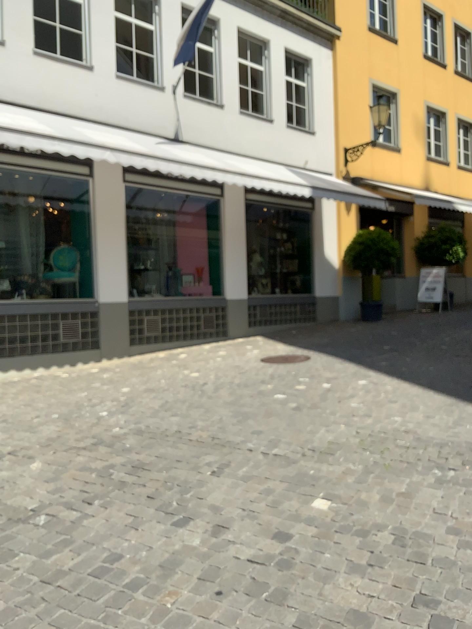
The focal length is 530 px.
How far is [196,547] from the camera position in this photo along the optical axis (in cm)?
254

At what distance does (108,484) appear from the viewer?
3.31m

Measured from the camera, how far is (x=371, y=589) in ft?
7.22

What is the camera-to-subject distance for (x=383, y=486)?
3.19 meters

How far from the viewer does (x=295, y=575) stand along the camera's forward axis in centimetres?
231

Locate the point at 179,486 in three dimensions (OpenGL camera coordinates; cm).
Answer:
(-35, -107, -325)

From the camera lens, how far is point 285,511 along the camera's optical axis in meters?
2.90

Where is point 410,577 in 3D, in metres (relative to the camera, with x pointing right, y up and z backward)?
(0.75, -1.14, -2.28)

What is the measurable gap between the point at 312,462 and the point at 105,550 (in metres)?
1.59

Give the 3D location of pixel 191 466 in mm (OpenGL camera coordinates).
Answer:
(-306, -1043, -3566)

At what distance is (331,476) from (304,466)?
229 mm

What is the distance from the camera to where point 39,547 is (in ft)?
8.43

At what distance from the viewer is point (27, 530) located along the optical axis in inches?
108

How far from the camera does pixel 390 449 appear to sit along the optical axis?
12.6ft
